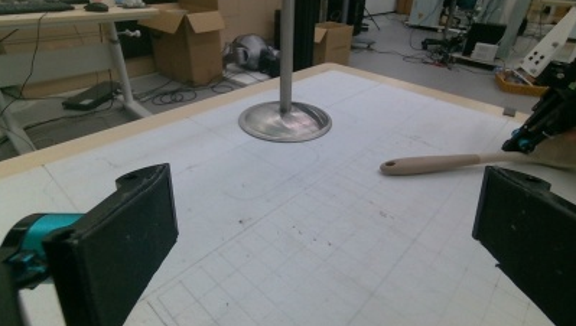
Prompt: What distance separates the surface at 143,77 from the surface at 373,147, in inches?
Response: approximately 98.4 in

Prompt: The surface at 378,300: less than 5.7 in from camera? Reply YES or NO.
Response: NO

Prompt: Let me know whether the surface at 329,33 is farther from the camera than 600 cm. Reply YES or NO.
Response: NO

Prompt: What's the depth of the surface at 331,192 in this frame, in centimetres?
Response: approximately 35.4 cm

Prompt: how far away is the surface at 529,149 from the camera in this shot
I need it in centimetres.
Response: approximately 40.4 cm

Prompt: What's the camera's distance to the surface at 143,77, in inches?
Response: approximately 98.1 in

